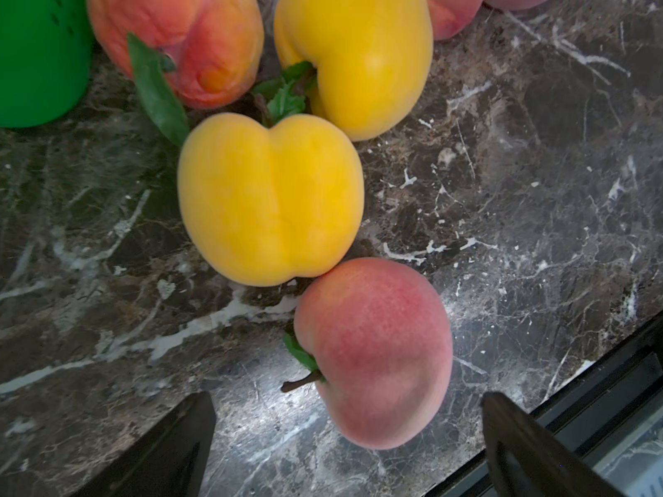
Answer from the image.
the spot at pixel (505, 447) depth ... 7.9 cm
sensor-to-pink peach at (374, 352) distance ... 10.8 cm
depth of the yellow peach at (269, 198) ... 10.6 cm
